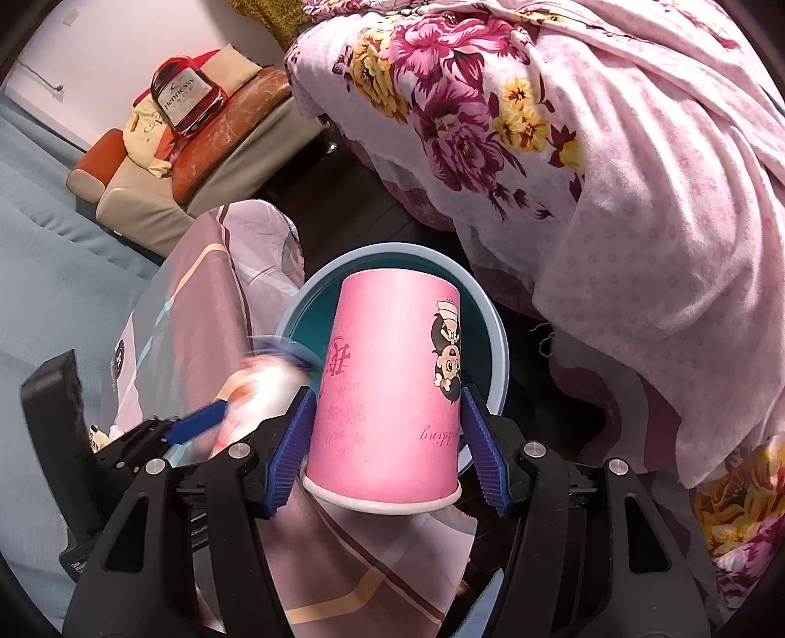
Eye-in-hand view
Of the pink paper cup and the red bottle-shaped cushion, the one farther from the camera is the red bottle-shaped cushion.
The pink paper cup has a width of 0.051 m.
